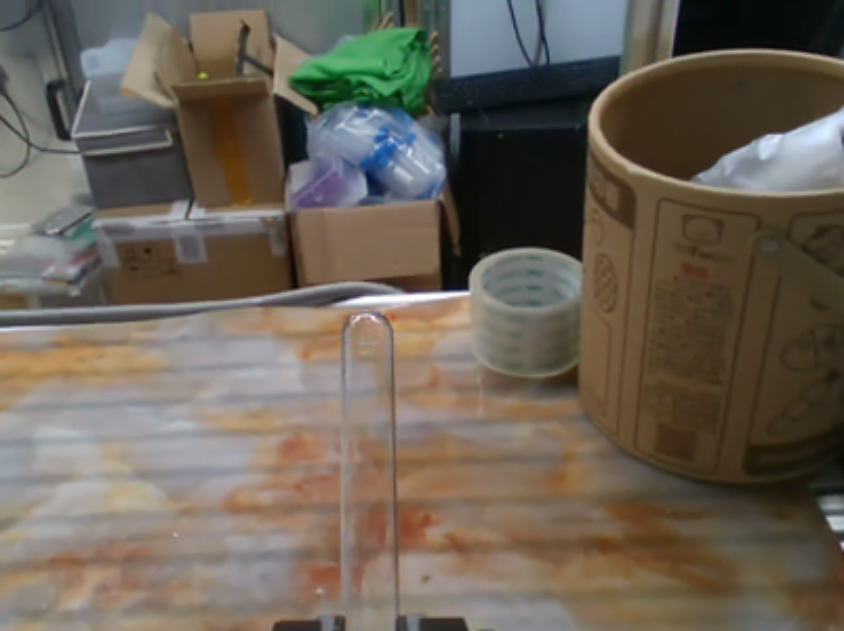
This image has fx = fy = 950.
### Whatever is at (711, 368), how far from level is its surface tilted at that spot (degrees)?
87

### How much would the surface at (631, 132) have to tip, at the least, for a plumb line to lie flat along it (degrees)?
8

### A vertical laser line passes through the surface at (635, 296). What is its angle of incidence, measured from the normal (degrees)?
86

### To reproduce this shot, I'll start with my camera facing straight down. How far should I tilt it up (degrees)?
55

